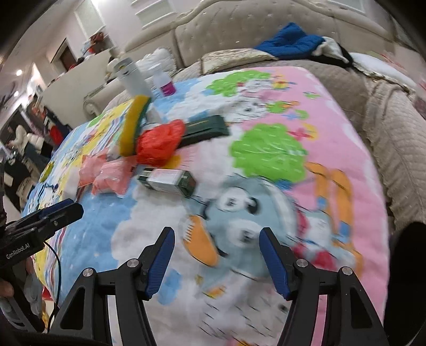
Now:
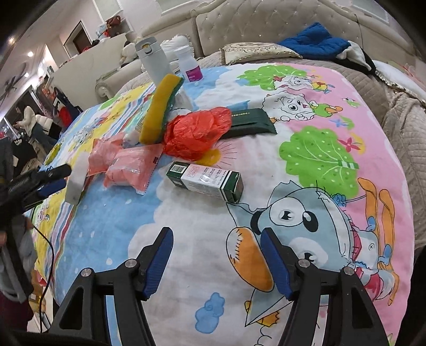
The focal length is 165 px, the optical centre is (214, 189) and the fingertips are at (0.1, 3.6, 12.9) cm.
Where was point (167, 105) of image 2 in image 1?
[138, 122]
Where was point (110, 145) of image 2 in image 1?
[96, 160]
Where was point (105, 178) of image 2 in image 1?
[93, 187]
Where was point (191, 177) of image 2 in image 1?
[154, 178]
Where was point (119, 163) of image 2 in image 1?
[103, 173]
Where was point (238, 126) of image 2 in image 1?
[196, 133]
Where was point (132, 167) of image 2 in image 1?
[113, 176]
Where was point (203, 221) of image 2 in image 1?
[165, 213]
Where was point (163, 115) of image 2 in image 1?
[134, 131]
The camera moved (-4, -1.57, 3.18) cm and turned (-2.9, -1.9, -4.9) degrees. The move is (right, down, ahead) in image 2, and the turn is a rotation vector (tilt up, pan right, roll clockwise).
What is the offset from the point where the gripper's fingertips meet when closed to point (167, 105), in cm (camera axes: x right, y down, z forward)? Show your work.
Match in image 1: (138, 122)
Lens distortion: too large to triangulate
Estimated depth: about 17.8 cm
Right of the camera: about -5.8 cm
Down from the camera: about -10.3 cm
Offset = (right, down, depth) - fingertips = (-5.8, -10.3, 17.8) - (0.1, 3.6, 12.9) = (-5.9, -13.9, 4.9) cm
Between the fingers? no
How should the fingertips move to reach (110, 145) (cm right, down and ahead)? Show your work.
Match in image 1: (96, 160)
Lens distortion: too large to triangulate
Estimated depth: about 22.4 cm
Right of the camera: about -17.1 cm
Down from the camera: about -7.1 cm
Offset = (right, down, depth) - fingertips = (-17.1, -7.1, 22.4) - (0.1, 3.6, 12.9) = (-17.2, -10.7, 9.5) cm
Between the fingers? no
